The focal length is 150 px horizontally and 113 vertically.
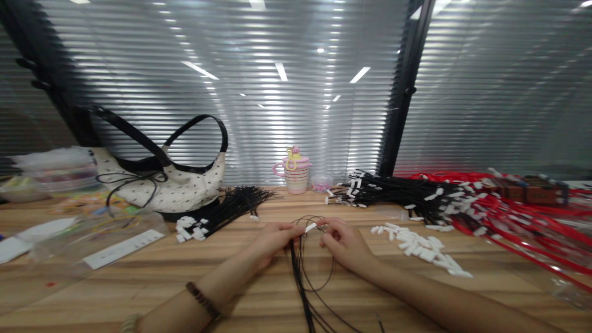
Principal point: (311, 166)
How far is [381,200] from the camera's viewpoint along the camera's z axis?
1.410ft

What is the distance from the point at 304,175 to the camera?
512 mm

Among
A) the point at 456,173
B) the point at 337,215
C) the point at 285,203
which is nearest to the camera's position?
the point at 337,215

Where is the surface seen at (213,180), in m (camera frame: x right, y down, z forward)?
(-0.273, 0.052, 0.408)

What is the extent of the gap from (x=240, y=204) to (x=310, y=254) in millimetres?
275

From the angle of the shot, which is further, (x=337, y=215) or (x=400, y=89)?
(x=400, y=89)

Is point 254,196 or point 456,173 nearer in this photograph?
point 254,196

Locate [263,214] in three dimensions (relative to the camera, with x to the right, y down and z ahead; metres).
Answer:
(-0.133, 0.176, 0.402)

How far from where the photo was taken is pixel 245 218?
384mm

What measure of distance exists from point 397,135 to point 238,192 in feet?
2.102

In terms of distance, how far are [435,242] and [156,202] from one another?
2.081ft

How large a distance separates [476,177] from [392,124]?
0.409 meters

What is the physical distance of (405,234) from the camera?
0.316m

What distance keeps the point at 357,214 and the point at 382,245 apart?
115 millimetres

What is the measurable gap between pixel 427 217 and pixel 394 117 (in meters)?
0.449

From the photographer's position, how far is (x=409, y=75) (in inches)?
18.69

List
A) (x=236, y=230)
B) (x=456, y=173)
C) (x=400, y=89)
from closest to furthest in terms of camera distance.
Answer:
(x=236, y=230)
(x=400, y=89)
(x=456, y=173)

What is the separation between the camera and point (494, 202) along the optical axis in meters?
0.354

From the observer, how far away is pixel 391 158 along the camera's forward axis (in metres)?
0.576

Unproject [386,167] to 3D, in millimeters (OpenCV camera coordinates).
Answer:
(304, 7, 600)

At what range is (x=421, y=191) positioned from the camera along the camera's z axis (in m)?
0.412

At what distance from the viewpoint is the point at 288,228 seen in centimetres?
29.4

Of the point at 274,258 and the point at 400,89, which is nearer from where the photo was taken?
the point at 274,258
